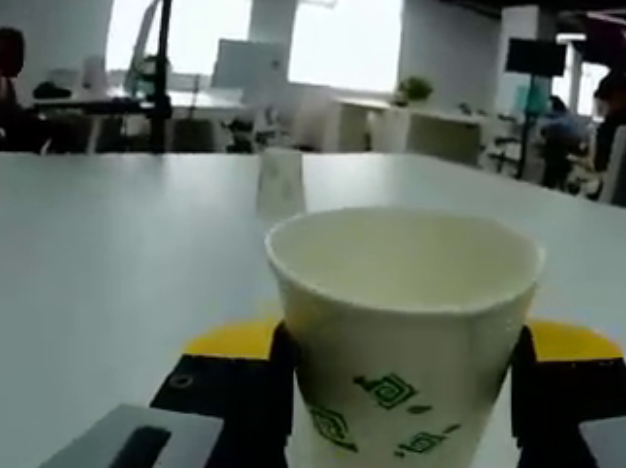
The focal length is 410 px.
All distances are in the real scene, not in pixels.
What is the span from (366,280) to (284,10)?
5500 millimetres

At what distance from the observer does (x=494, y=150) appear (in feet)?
15.398

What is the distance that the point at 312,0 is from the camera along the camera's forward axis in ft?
16.044

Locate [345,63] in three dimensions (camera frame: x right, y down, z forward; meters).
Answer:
(0.410, -2.381, 5.395)

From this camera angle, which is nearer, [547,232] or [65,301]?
[65,301]

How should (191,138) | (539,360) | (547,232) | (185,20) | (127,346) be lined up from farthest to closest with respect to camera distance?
(185,20) → (191,138) → (547,232) → (127,346) → (539,360)

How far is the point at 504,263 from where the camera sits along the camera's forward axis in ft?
0.365

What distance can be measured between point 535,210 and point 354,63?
5379 mm

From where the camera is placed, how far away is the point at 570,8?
456.4 centimetres

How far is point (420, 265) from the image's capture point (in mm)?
132

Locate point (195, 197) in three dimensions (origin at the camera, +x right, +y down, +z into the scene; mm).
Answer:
(-176, -48, 596)

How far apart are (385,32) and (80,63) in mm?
4301

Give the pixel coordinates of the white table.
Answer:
(28,288)

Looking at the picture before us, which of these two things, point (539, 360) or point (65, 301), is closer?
point (539, 360)

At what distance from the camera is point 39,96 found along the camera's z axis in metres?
0.721

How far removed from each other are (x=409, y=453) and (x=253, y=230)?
407mm

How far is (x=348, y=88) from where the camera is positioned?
553.4 centimetres

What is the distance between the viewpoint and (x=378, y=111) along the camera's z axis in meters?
4.330

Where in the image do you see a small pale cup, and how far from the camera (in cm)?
(277, 181), 51.8 cm
